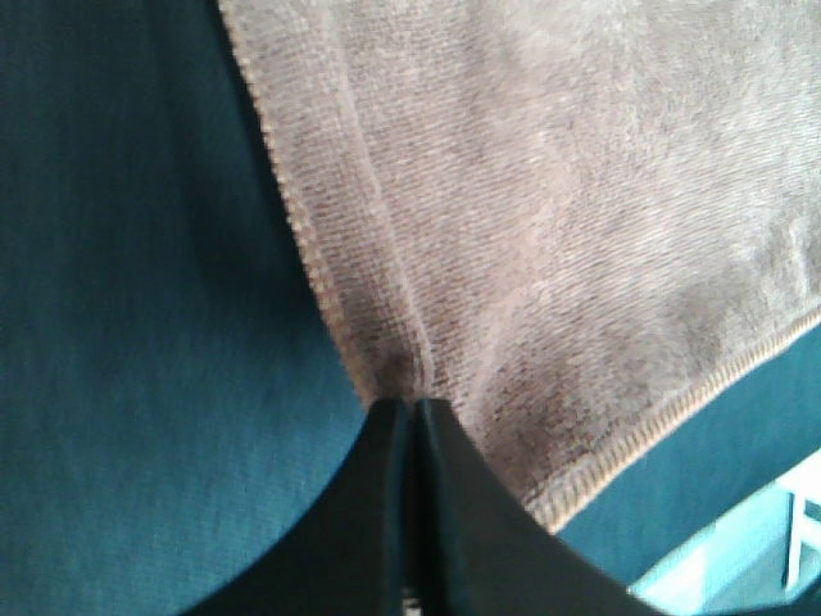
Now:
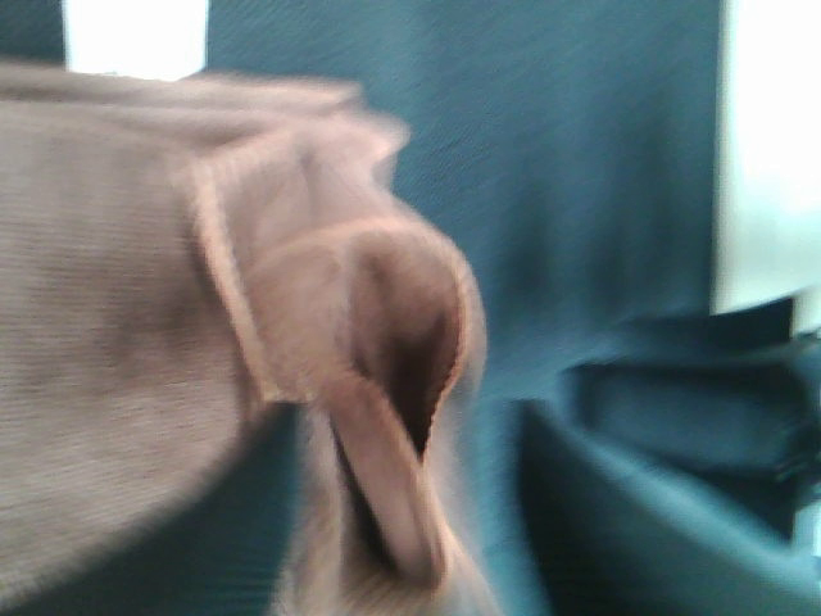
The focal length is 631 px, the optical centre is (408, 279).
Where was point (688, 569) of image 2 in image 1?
on the gripper
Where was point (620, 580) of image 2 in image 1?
on the gripper
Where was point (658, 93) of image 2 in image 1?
out of view
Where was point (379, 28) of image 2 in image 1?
out of view
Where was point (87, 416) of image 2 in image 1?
out of view
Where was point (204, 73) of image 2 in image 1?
out of view
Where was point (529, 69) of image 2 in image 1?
out of view
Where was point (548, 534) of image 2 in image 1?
on the gripper
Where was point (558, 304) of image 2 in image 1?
out of view
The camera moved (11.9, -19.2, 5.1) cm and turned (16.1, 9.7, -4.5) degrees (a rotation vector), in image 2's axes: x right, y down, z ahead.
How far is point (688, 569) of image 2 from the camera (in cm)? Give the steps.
Match in image 1: it moves with the camera, so can't triangulate
Estimated depth ≈ 6.7 cm
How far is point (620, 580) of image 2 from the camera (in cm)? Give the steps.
Match in image 1: it moves with the camera, so can't triangulate
Estimated depth ≈ 7.2 cm
